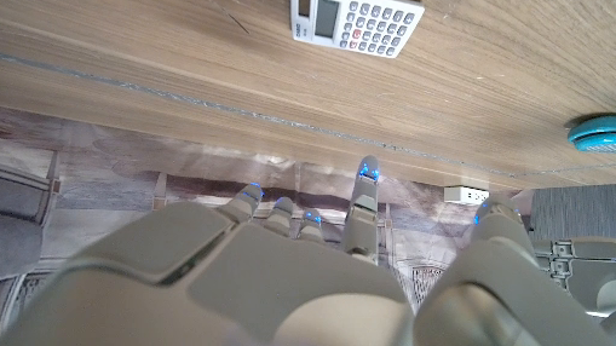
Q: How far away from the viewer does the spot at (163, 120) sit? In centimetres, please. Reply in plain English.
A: Depth: 49.0 centimetres.
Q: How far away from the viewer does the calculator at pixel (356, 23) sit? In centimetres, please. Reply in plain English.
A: Depth: 18.4 centimetres.
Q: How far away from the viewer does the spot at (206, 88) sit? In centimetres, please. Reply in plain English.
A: Depth: 34.3 centimetres.
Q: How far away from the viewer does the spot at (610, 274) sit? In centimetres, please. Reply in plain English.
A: Depth: 28.9 centimetres.
